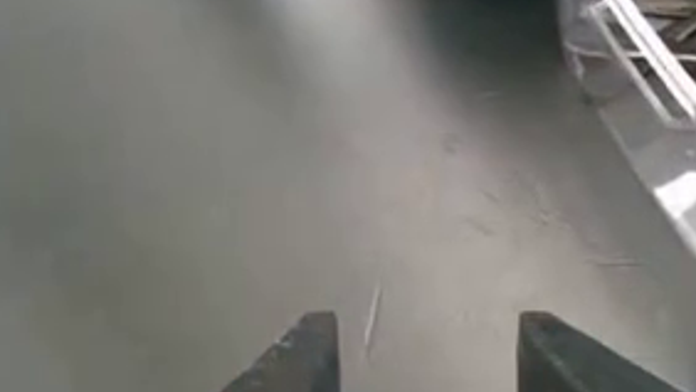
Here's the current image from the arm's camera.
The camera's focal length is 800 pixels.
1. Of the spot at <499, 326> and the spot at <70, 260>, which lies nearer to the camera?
The spot at <499, 326> is closer to the camera.
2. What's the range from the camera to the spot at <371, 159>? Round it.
It's 0.35 meters away.
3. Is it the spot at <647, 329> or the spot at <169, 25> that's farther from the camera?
It's the spot at <169, 25>.
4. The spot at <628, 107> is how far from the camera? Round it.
0.34 meters, roughly.
